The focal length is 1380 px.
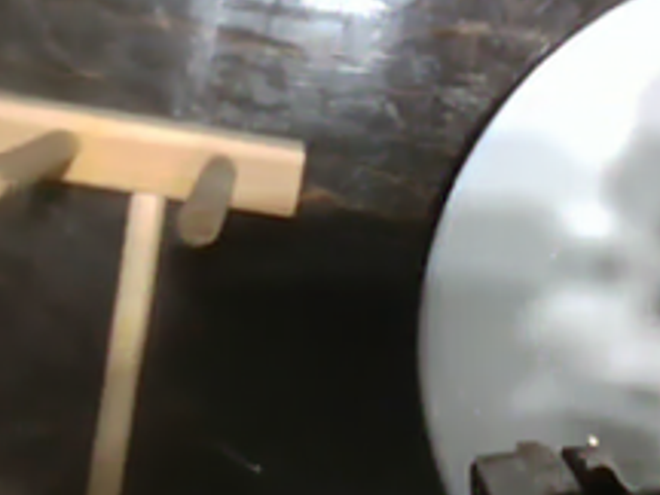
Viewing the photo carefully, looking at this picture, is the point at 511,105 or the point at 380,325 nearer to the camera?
the point at 511,105

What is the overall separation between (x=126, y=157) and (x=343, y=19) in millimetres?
70

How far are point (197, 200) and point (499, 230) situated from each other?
0.342 feet

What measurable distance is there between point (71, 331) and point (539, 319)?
13.0 centimetres

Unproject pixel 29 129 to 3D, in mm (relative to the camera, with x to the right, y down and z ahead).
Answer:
(-80, -31, 366)

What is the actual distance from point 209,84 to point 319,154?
3.6cm

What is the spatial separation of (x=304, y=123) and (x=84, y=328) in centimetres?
8.4

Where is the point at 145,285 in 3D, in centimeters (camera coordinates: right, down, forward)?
(-5.2, 1.1, 38.6)

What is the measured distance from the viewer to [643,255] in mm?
377

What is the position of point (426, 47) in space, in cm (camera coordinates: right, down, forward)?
(2.7, -5.5, 38.0)

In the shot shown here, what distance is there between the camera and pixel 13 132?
0.365 meters

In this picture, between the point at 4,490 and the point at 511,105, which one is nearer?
the point at 511,105

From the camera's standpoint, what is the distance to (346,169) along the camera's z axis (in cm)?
38.4

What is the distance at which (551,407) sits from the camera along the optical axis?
1.247 feet

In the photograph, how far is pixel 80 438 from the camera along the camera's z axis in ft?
1.293

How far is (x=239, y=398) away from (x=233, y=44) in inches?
3.94

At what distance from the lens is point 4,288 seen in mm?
387

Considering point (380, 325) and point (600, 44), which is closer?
point (600, 44)

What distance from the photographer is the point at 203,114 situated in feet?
1.256

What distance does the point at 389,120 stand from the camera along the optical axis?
383 mm

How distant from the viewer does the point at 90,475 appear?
15.55 inches
